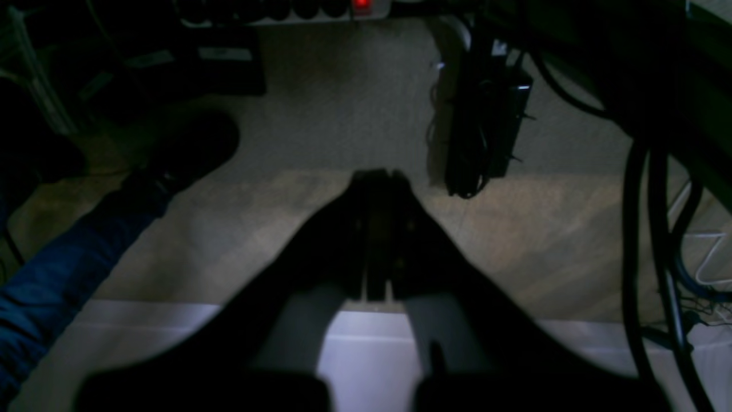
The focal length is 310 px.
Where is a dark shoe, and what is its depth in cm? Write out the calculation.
Location: (191, 156)
Opposite edges: (158, 182), (233, 122)
Span in the image = √((233 − 158)² + (182 − 122)²) = 96 px
True span ≈ 22.9 cm
Distance = focal length × true span ÷ span in the image = 310 × 22.9 ÷ 96 = 73.9 cm
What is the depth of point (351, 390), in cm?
114.7
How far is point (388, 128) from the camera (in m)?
0.752
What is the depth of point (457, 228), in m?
0.949
